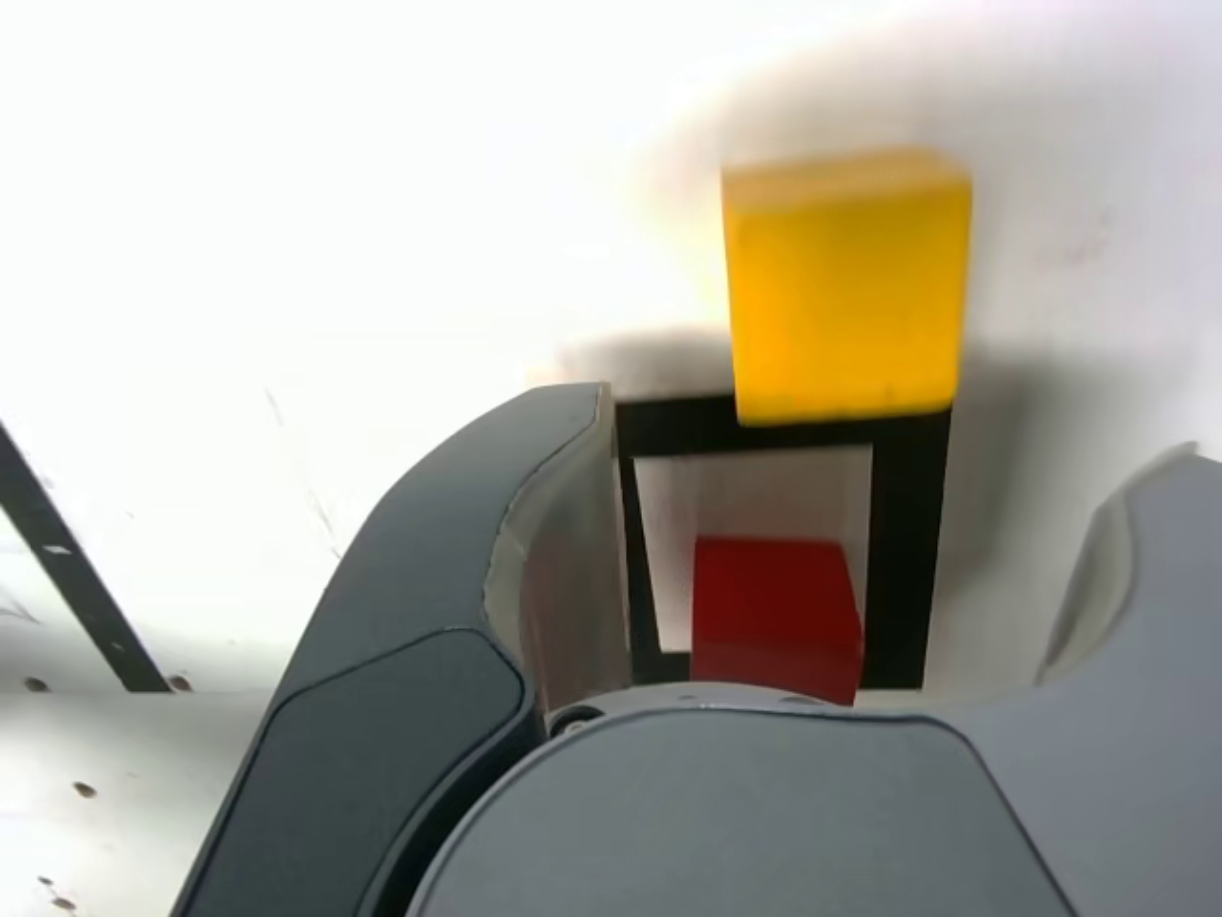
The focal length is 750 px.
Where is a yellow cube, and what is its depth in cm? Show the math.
Pixel: (846, 249)
Edge pixels: (730, 294), (965, 277)
Size in pixels = √((965 − 730)² + (294 − 277)²) = 236 px
Real size ≈ 3.9 cm
Depth = focal length × real size ÷ size in pixels = 750 × 3.9 ÷ 236 = 12.4 cm
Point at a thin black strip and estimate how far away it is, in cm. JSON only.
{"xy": [27, 505], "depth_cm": 23.8}
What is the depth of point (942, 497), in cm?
19.3
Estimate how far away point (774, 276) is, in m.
0.129
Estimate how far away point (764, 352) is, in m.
0.136
